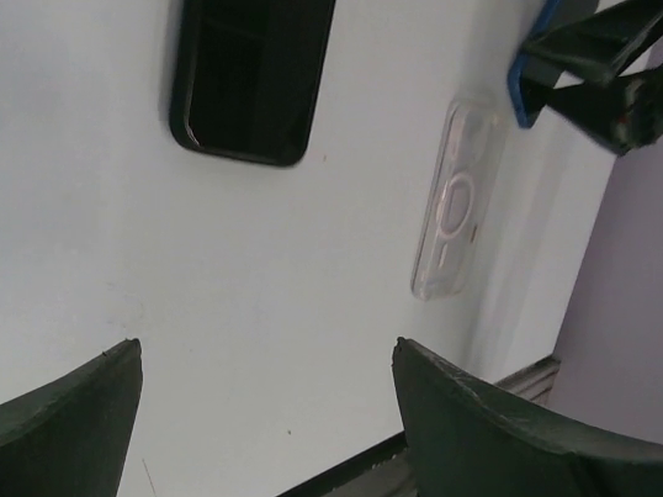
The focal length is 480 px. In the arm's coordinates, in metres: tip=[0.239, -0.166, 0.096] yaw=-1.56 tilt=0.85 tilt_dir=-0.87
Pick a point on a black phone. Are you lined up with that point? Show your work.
Black phone: at (250, 47)
Spot straight below the gripper: (134, 273)
Gap right in the image ≈ 0.061 m
Gap up in the image ≈ 0.093 m
Image right, in the arm's axes = (cos(yaw), sin(yaw)) = (cos(-1.56), sin(-1.56)) = (0.011, -1.000)
Image up, in the arm's axes = (-sin(yaw), cos(yaw)) = (1.000, 0.011)
Move = gap right * image right + gap up * image up = 0.061 * (0.011, -1.000) + 0.093 * (1.000, 0.011) = (0.094, -0.060) m
Goal = tip + move = (0.239, -0.166) + (0.094, -0.060) = (0.333, -0.226) m
Distance to move = sqrt(0.094^2 + (-0.060)^2) = 0.112 m
Lined up (within 0.02 m)? 0.112 >= 0.02, so no
